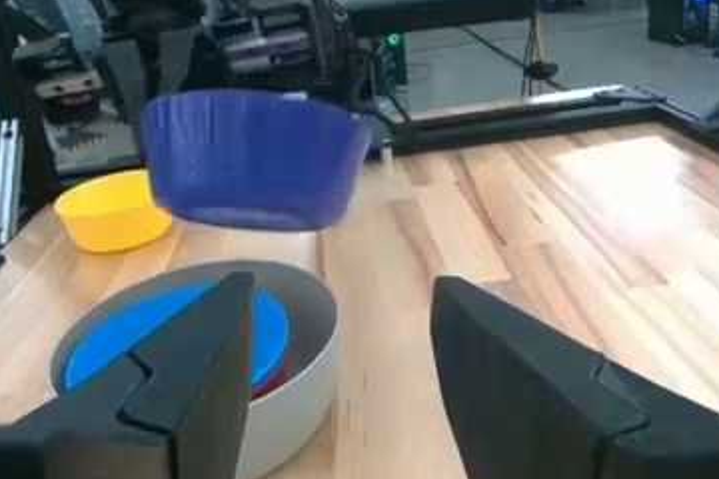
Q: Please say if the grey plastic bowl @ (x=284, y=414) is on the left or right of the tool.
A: Left!
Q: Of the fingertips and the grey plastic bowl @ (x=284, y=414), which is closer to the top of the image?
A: The fingertips are closer to the top edge than the grey plastic bowl @ (x=284, y=414).
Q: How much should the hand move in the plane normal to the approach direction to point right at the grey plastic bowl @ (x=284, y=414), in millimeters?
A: Move the gripper 15 mm to the left and 148 mm down.
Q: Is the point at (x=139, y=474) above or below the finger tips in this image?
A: The point at (x=139, y=474) appears below the finger tips in the image.
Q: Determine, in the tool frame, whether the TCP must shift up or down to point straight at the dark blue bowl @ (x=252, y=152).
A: To aim directly at the dark blue bowl @ (x=252, y=152), the end effector must shift, in its own frame, down.
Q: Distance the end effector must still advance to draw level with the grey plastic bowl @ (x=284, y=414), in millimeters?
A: It's 148 mm.
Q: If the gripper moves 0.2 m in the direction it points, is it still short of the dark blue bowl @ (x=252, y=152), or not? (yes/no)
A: no
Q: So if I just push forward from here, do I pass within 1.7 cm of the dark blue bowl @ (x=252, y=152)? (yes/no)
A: no
